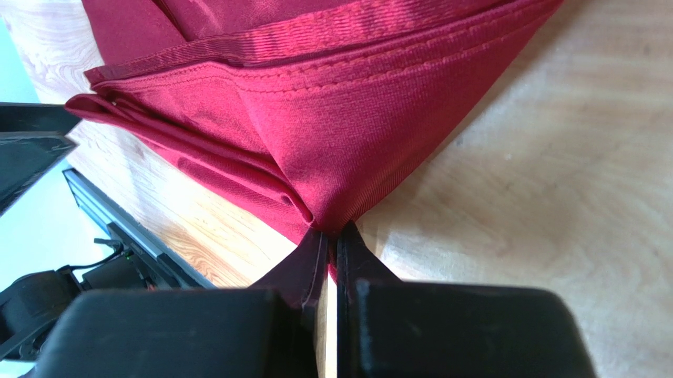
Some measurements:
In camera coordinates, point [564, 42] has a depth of 0.081 metres.
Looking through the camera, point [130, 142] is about 0.316 metres away.
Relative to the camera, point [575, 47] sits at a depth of 0.080 metres.
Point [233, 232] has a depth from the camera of 0.246 metres.
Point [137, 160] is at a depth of 0.323 metres.
